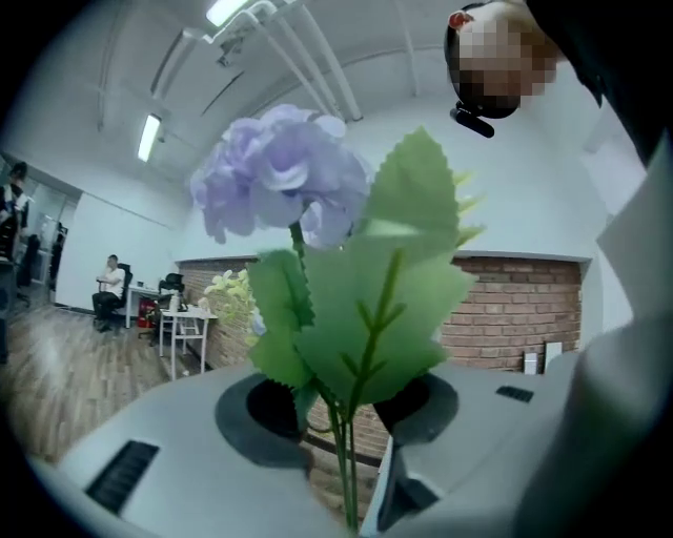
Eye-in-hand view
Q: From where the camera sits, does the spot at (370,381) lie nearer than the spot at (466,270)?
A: Yes
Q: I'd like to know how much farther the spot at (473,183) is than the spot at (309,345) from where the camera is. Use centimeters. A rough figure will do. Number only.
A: 61
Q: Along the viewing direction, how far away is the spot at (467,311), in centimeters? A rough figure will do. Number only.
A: 71
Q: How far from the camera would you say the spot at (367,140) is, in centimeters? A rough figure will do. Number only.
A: 107
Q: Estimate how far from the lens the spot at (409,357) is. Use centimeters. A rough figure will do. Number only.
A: 6
